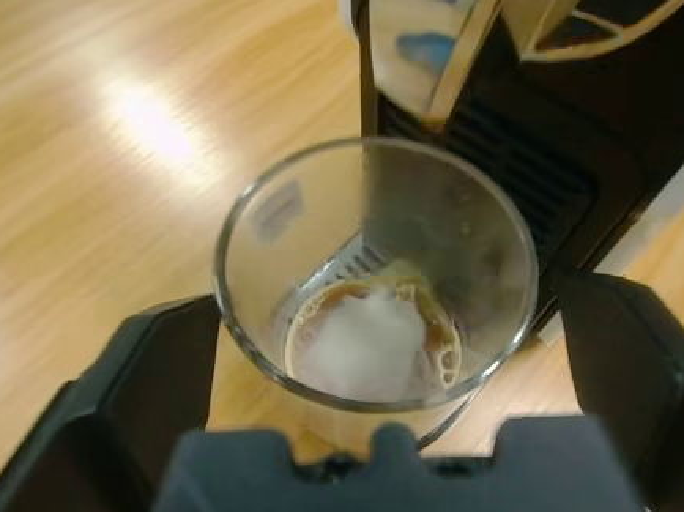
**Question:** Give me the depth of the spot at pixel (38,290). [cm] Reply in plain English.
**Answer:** The estimated depth of the spot at pixel (38,290) from the camera is 22.5 cm.

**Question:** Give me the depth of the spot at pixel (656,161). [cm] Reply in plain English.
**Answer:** The estimated depth of the spot at pixel (656,161) from the camera is 9.7 cm.

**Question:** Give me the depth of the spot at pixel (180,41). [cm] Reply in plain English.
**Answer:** The estimated depth of the spot at pixel (180,41) from the camera is 32.0 cm.

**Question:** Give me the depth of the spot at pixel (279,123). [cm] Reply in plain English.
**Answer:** The estimated depth of the spot at pixel (279,123) from the camera is 28.2 cm.

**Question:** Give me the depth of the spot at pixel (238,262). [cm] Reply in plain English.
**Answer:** The estimated depth of the spot at pixel (238,262) from the camera is 11.7 cm.

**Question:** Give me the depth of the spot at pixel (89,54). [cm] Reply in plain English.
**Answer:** The estimated depth of the spot at pixel (89,54) from the camera is 31.4 cm.

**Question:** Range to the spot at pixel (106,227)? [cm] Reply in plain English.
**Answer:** Along the camera's viewing axis, the spot at pixel (106,227) is 24.4 cm out.

